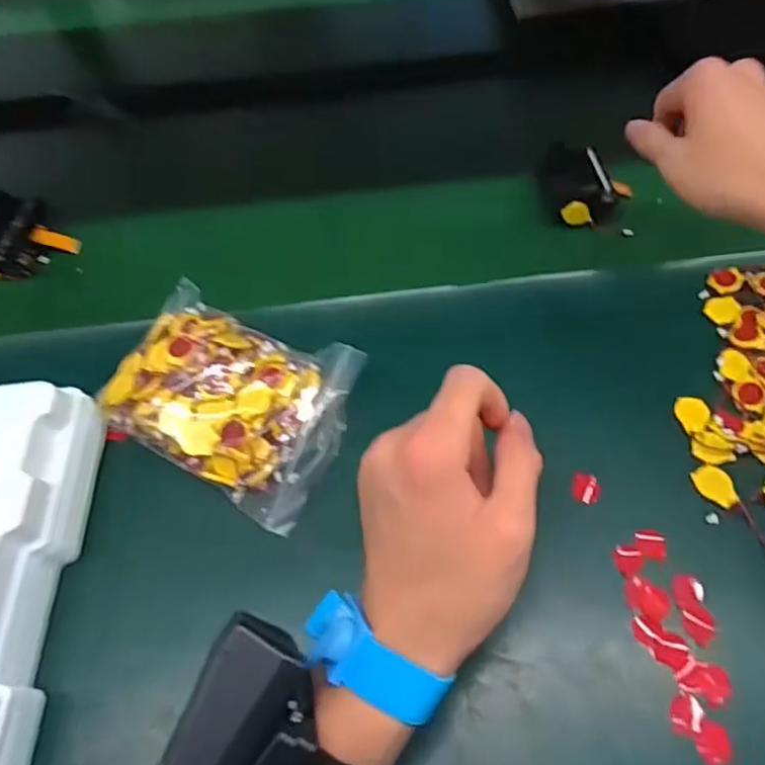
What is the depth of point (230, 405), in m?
0.36
